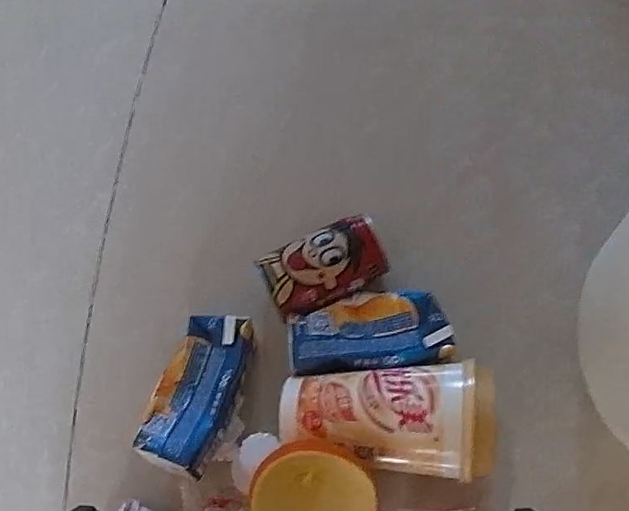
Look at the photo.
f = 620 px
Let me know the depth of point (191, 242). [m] Depth: 0.463 m.
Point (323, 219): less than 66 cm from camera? Yes.
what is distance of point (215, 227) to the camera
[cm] That's 46.5 cm.
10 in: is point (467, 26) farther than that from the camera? Yes.
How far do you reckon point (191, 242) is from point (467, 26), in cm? About 30.2 cm, straight-line.
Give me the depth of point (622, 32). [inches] Roughly 19.8 in.
